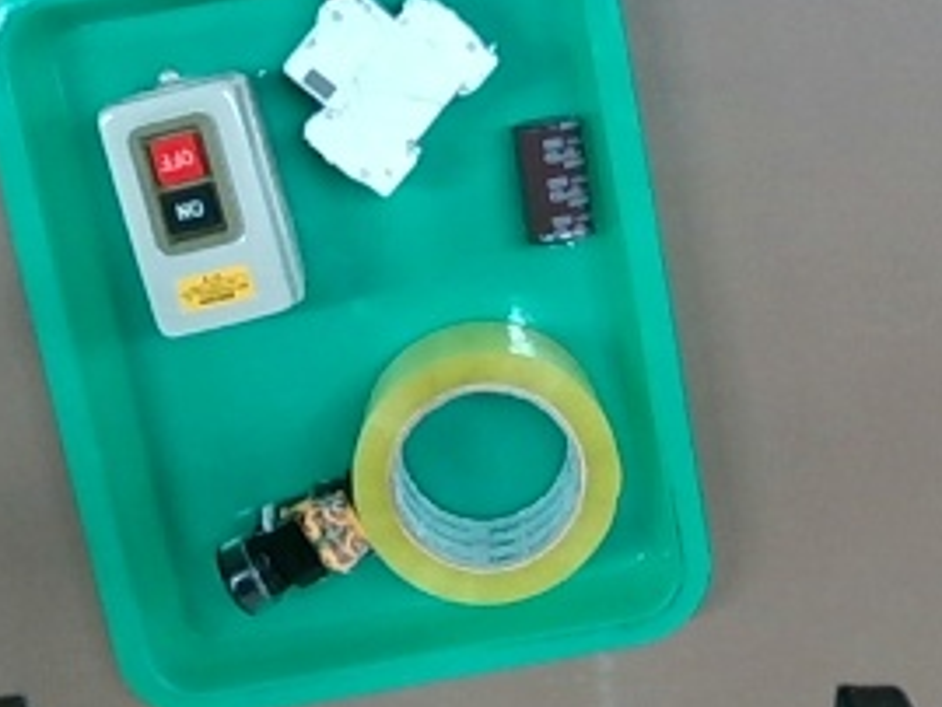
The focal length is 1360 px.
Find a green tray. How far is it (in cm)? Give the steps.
Pixel: (215, 425)
Edge pixels: (42, 362), (658, 249)
Span in the image = sqrt((658 - 42)**2 + (362 - 249)**2) = 626 px
Physical span ~ 26.4 cm
Distance from the camera = focal length * physical span / span in the image = 1360 * 26.4 / 626 = 57.4 cm
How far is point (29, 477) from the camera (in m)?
0.609
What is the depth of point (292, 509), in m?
0.592
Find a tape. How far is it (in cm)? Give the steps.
Pixel: (463, 558)
Edge pixels: (488, 323), (488, 603)
Span in the image = 603 - 323 = 280 px
Physical span ~ 11.8 cm
Distance from the camera = focal length * physical span / span in the image = 1360 * 11.8 / 280 = 57.3 cm
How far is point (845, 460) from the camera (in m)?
0.621
